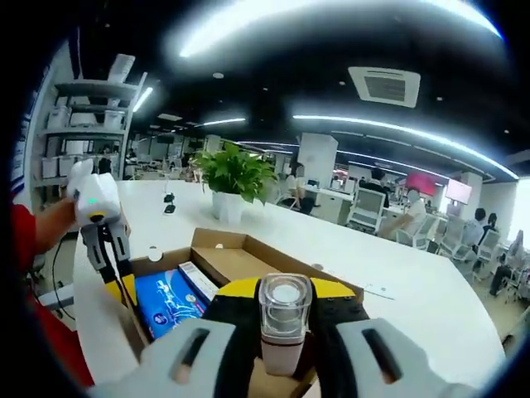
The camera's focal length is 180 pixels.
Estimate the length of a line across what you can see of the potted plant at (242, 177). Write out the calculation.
True size ≈ 27.7 cm
Opposite edges: (212, 190), (271, 167)
Size in the image = √((271 − 212)² + (190 − 167)²) = 63 px
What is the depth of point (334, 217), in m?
3.180
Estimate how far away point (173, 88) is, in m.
2.719
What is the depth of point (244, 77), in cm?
247.9
